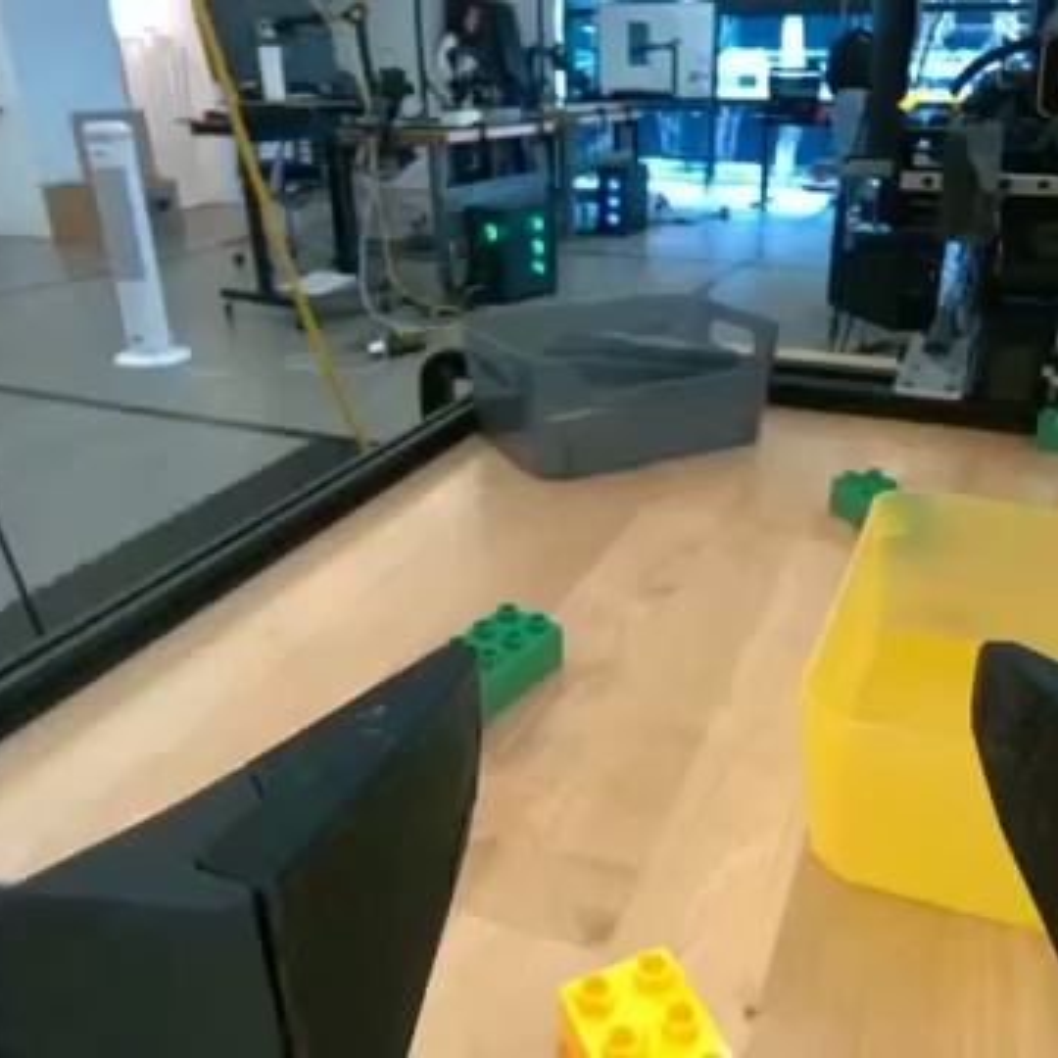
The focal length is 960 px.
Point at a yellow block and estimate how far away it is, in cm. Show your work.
Location: (633, 1015)
Opposite edges: (559, 1003), (700, 1003)
Apparent span = 700 − 559 = 141 px
Real span ≈ 3.5 cm
Depth = focal length × real span ÷ apparent span = 960 × 3.5 ÷ 141 = 23.8 cm
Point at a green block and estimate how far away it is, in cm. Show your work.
Location: (515, 642)
Opposite edges: (482, 622), (533, 686)
Apparent span = √((533 − 482)² + (686 − 622)²) = 82 px
Real span ≈ 3.4 cm
Depth = focal length × real span ÷ apparent span = 960 × 3.4 ÷ 82 = 39.8 cm
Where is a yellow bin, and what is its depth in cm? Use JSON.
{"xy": [980, 571], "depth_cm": 41.4}
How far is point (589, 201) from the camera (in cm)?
436.6
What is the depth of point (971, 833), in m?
0.27
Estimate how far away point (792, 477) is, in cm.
60.3
